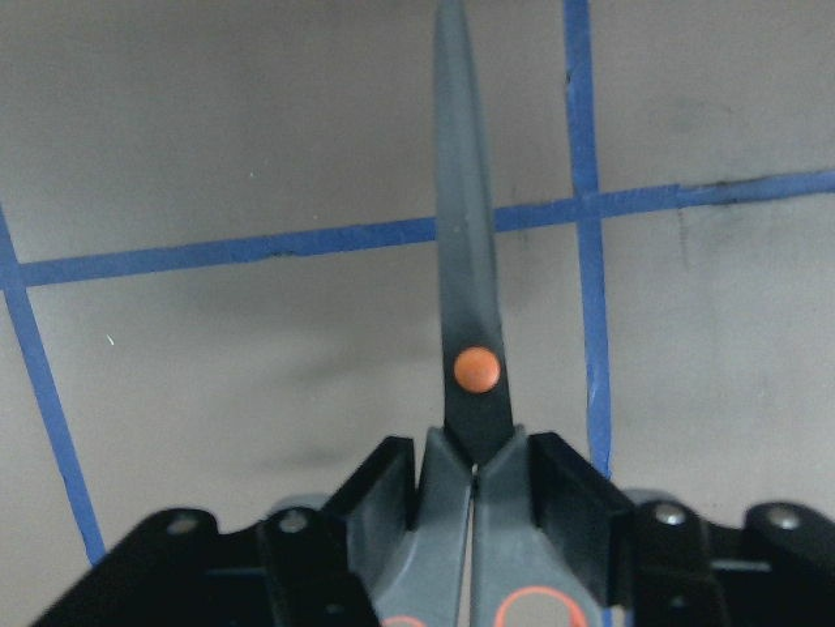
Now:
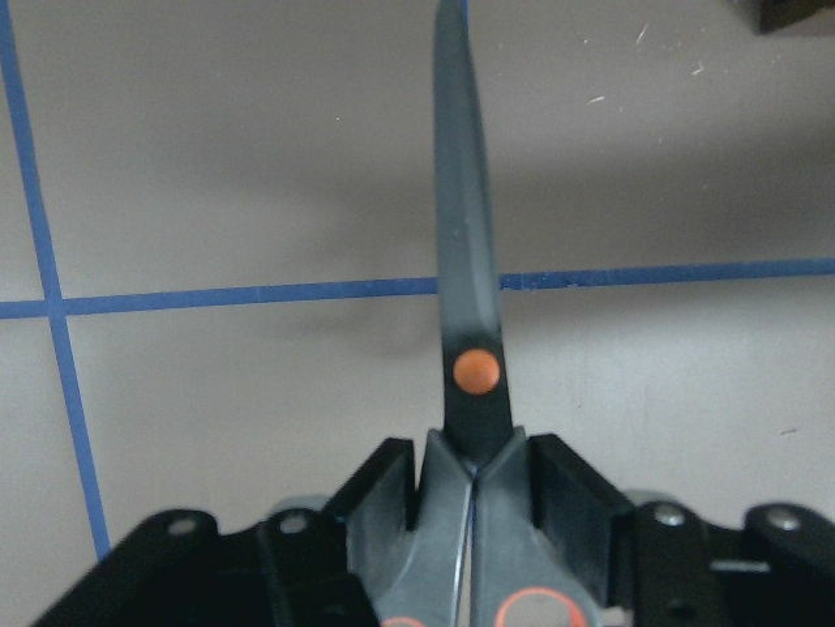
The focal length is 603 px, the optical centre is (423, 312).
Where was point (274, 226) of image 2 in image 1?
out of view
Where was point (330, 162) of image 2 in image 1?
out of view
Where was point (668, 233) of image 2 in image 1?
out of view
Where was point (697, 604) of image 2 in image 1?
on the gripper
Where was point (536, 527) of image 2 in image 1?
moved
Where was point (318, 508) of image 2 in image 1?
on the gripper
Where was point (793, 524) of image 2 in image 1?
on the gripper
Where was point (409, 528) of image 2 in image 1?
moved
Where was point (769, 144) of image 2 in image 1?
out of view
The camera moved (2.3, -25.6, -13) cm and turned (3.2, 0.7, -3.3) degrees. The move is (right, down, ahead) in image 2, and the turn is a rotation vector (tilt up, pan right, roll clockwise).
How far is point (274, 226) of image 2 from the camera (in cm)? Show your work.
In image 1: out of view, so can't triangulate
Depth ≈ 33.7 cm
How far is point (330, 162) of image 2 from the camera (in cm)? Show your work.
In image 1: out of view, so can't triangulate
Depth ≈ 33.2 cm
